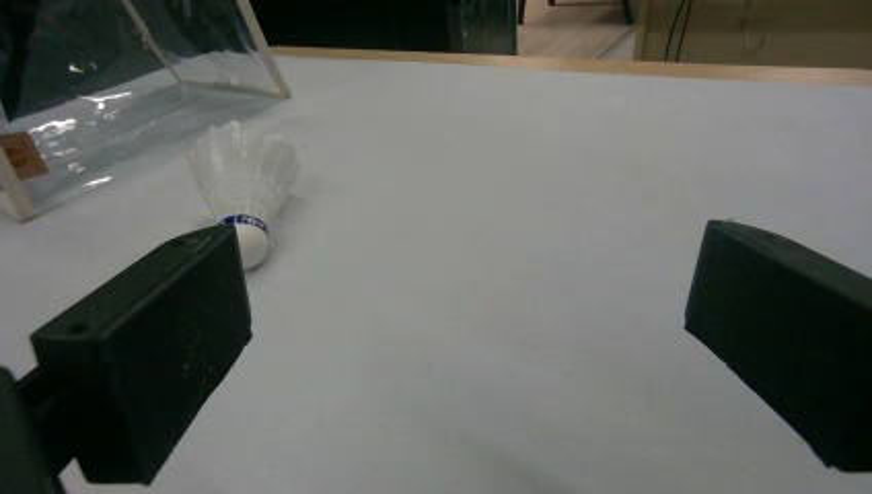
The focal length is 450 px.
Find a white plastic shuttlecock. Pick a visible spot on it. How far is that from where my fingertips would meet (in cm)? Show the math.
Where the fingertips would meet: at (470, 272), depth ≈ 11.2 cm
White plastic shuttlecock: at (243, 165), depth ≈ 25.4 cm
Ahead = object depth - fingertip depth = 25.4 - 11.2 = 14.2 cm
Right of the fingertips ≈ -11.8 cm
Down from the fingertips ≈ -5.3 cm
Total distance = √(ahead² + right² + down²) = √(14.2² + (-11.8)² + (-5.3)²) = 19.2 cm
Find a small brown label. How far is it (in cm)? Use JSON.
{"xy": [31, 165], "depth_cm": 31.6}
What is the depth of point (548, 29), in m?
2.396
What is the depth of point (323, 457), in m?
0.153
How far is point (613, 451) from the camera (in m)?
0.141
